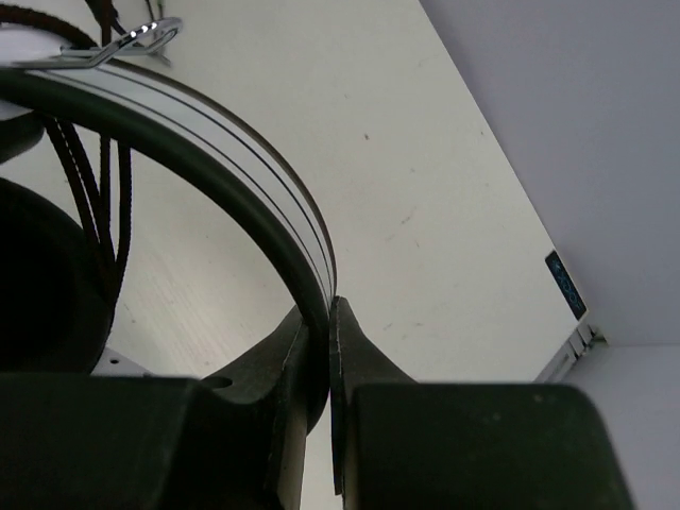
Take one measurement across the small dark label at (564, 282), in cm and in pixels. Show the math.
True size ≈ 11.1 cm
Endpoints: (549, 254), (582, 316)
Apparent size = sqrt((582 - 549)^2 + (316 - 254)^2) = 70 px
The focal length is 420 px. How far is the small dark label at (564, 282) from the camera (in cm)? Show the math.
Depth = focal length * true size / apparent size = 420 * 11.1 / 70 = 66.6 cm
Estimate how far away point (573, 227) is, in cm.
60.7
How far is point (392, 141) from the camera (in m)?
0.532
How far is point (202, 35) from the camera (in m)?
0.441
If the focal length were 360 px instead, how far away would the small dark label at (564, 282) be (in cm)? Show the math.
Depth = focal length * true size / apparent size = 360 * 11.1 / 70 = 57.1 cm
